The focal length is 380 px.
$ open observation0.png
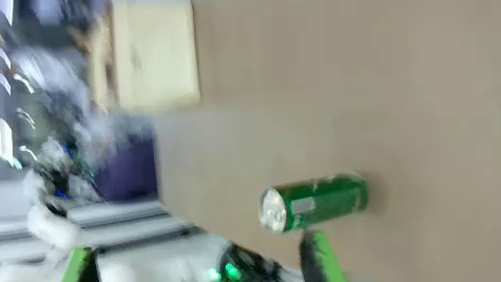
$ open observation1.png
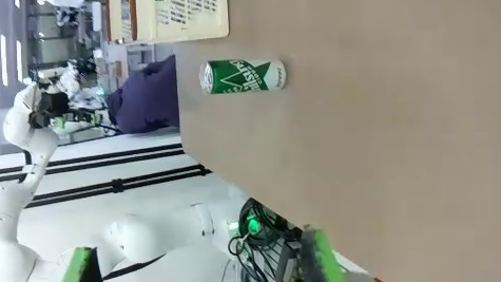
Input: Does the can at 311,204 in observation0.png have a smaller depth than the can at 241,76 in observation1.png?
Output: Yes.
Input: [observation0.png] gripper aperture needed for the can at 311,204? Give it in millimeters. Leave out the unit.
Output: 47
